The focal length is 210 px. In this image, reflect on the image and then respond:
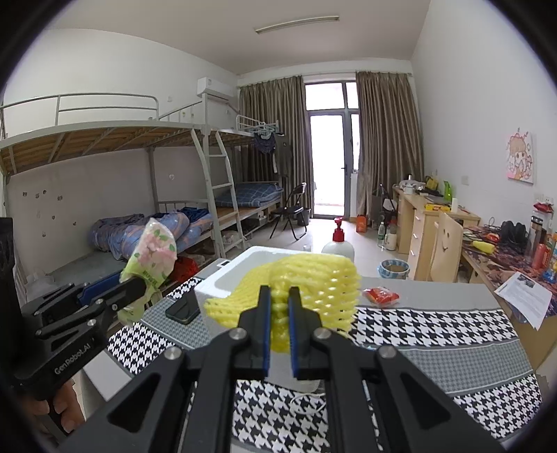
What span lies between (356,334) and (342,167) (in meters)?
3.644

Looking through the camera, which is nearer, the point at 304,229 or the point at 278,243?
the point at 278,243

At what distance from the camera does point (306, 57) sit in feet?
9.142

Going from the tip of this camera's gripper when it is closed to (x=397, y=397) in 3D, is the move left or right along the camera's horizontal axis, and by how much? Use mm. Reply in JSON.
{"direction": "right", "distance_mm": 34}

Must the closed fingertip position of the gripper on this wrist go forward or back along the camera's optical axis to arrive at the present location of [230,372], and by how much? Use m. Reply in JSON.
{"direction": "back", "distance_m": 0.069}

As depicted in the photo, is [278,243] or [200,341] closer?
[200,341]

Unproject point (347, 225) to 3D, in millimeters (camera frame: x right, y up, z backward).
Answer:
(1165, 200, -3522)

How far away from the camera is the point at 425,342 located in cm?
31.1

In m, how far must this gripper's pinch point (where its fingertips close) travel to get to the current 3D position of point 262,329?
0.048

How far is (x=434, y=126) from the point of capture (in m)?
2.021

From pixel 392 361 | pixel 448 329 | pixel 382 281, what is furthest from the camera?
pixel 382 281

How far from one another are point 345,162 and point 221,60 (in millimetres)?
2981

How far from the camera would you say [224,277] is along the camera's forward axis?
1.011 ft

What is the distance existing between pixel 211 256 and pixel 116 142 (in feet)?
5.341

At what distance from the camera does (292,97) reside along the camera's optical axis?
10.767ft

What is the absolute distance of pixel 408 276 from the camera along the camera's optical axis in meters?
1.706

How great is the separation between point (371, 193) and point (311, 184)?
1.103 m

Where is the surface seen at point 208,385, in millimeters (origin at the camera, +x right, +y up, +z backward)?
(-22, -45, -52)

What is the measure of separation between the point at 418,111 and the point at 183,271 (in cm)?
412.4

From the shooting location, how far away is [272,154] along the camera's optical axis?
12.137ft

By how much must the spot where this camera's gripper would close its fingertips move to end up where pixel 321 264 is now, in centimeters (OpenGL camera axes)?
(2.7, 1.9, -0.9)

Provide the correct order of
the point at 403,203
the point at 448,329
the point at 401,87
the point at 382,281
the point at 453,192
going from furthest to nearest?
the point at 401,87 → the point at 403,203 → the point at 453,192 → the point at 382,281 → the point at 448,329

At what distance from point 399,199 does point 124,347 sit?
2.952 metres

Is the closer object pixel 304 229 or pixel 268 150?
pixel 268 150

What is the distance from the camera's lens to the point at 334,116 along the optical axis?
3.320 metres

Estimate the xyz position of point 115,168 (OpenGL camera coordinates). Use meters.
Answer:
(-1.860, 0.787, -1.792)

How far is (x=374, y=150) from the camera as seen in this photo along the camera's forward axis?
3.076 meters
